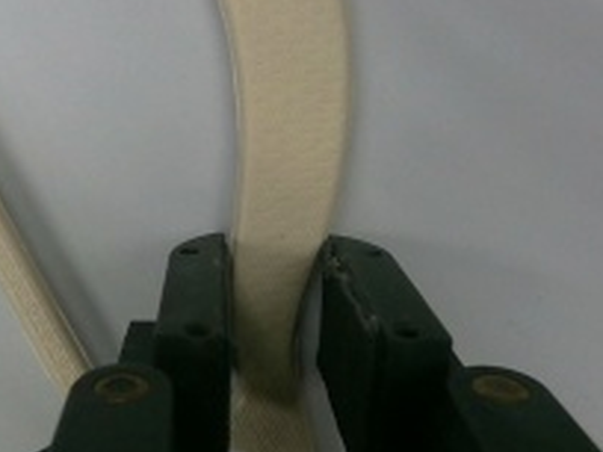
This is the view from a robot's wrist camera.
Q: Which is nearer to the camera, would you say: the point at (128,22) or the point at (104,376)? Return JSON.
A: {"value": "point at (104,376)"}
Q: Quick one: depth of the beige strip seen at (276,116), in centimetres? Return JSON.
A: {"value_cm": 8.8}
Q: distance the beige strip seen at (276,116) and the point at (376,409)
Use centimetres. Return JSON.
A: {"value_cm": 4.0}
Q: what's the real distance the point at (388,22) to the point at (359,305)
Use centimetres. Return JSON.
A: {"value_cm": 5.0}
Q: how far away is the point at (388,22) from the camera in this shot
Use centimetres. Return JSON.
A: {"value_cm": 10.4}
